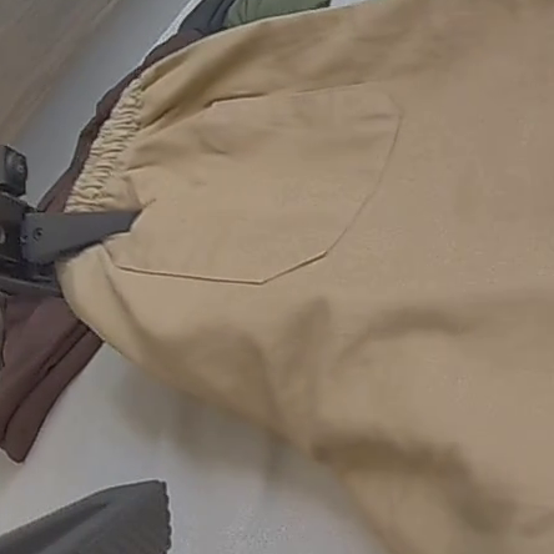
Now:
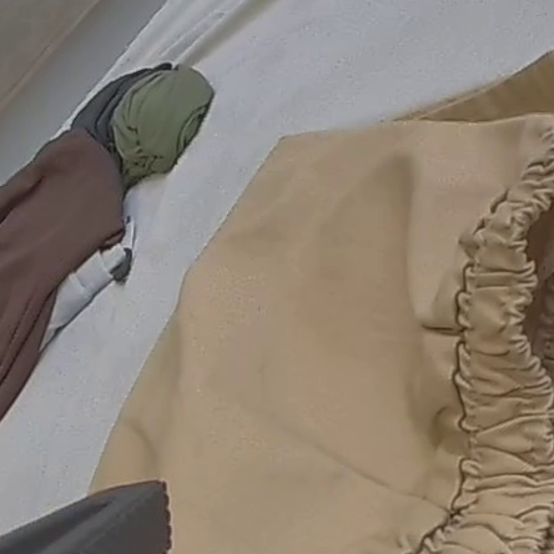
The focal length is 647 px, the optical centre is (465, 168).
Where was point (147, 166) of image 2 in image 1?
hidden
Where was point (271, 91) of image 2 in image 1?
out of view
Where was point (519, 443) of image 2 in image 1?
moved
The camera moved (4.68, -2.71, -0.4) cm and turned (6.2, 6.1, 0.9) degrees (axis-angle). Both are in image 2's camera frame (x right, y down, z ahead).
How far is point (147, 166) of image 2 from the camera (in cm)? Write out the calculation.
Match in image 1: hidden, so can't triangulate
Depth by eye ≈ 53.0 cm
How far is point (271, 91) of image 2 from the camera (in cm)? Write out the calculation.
Match in image 1: out of view, so can't triangulate
Depth by eye ≈ 46.8 cm
